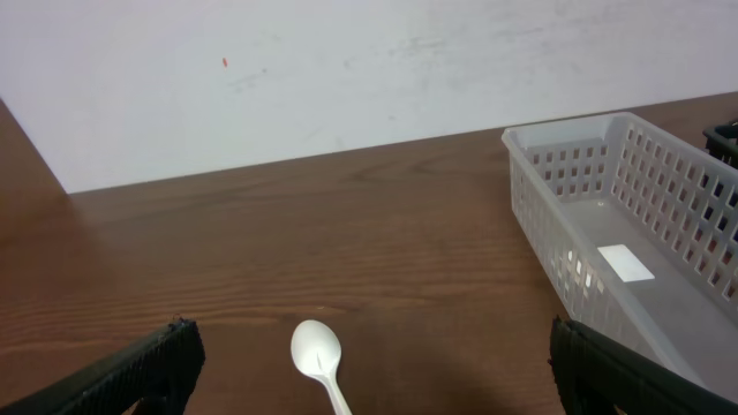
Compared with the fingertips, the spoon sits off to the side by 4 centimeters to the left.
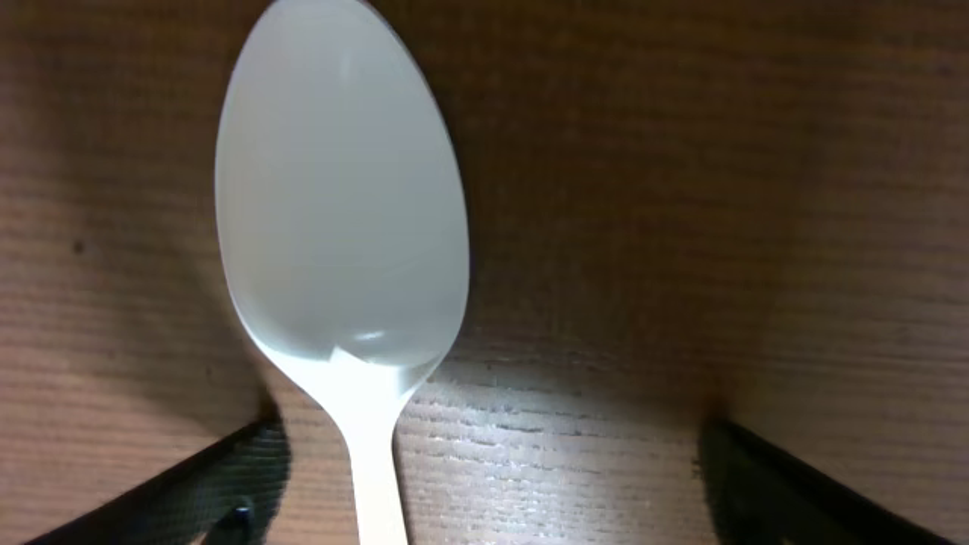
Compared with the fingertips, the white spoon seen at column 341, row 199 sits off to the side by 2 centimeters to the left.
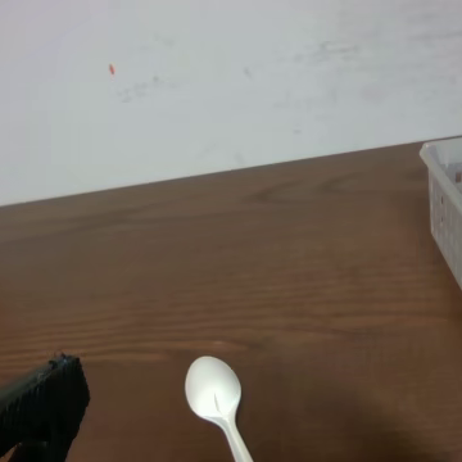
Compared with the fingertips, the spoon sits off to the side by 4 centimeters to the left.
